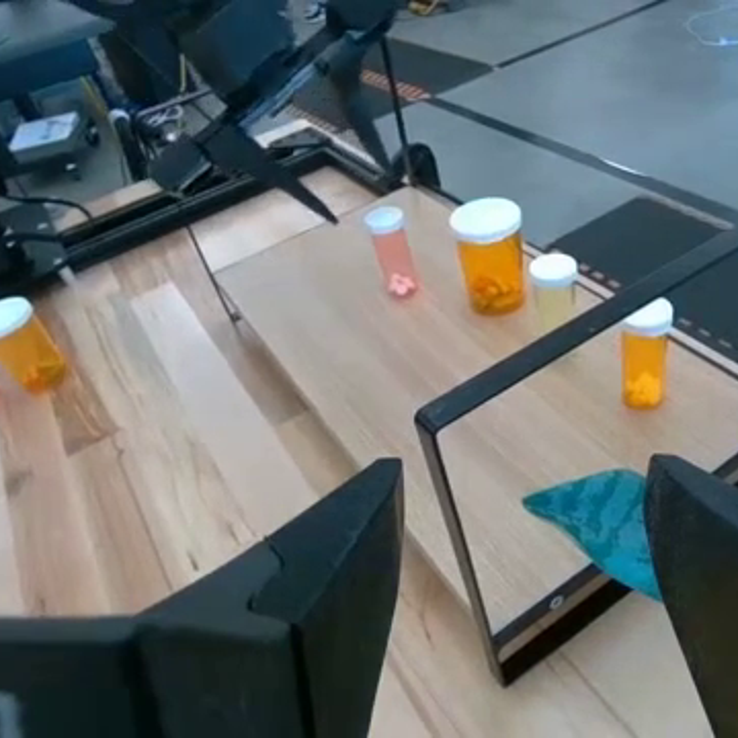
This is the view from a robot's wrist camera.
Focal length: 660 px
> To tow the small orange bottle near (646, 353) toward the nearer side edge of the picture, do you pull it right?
yes
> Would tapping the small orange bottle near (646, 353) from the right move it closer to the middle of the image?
yes
